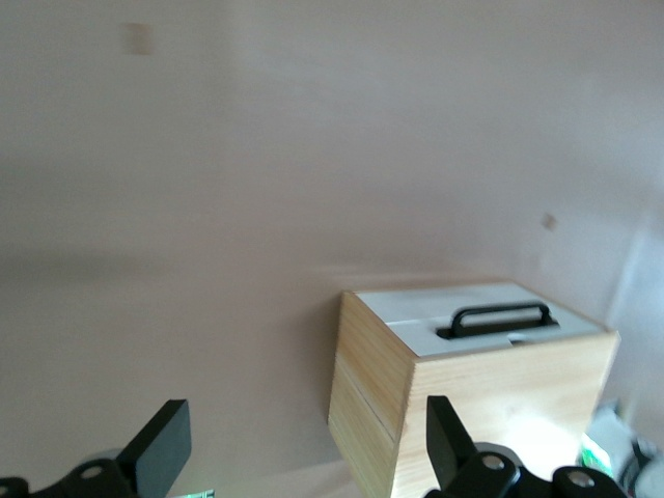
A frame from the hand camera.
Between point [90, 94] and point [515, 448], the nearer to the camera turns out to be point [90, 94].
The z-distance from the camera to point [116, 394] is 541 mm.
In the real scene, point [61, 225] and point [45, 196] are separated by 35 mm, point to point.
